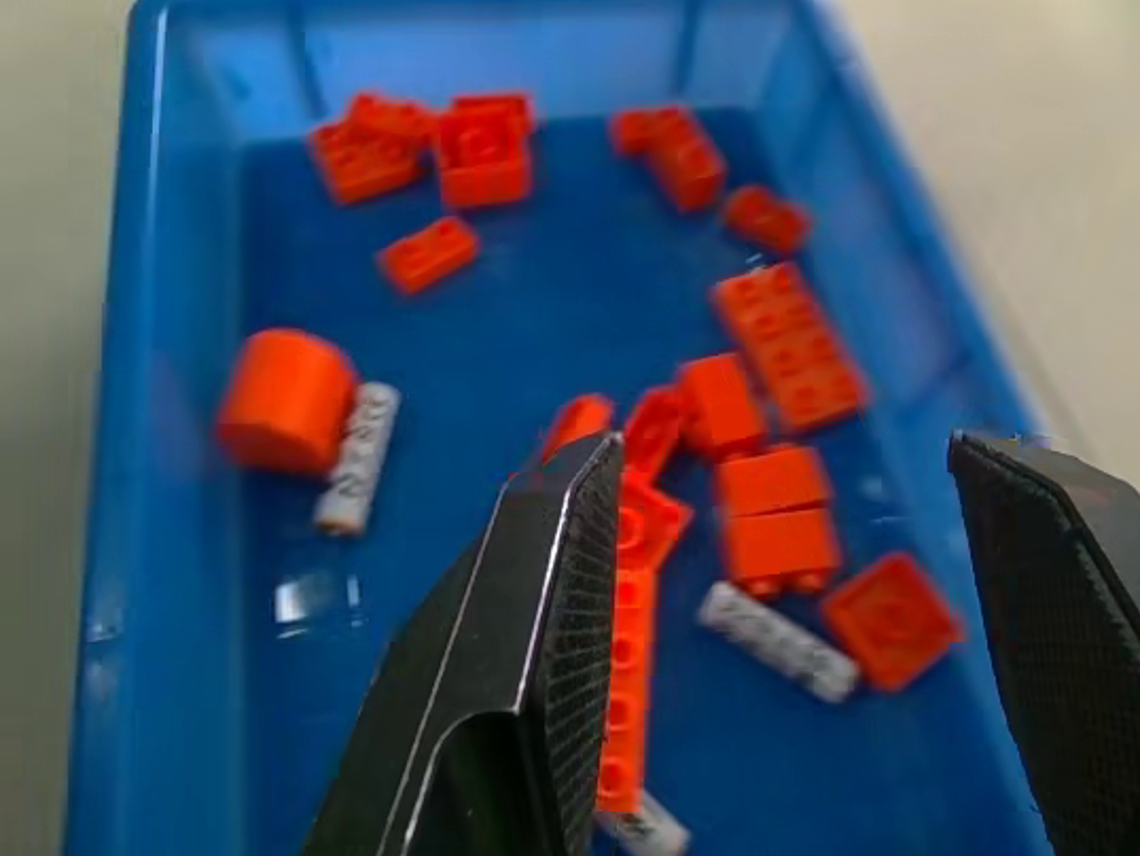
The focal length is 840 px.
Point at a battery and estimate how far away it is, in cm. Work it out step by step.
Position in the image: (778, 640)
Edges: (704, 596), (853, 689)
Size in pixels = sqrt((853 - 704)^2 + (689 - 596)^2) = 176 px
Physical size: about 4.9 cm
Depth = focal length * physical size / size in pixels = 840 * 4.9 / 176 = 23.4 cm
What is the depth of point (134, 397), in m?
0.198
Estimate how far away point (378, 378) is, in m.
0.270
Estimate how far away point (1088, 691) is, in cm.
6.8
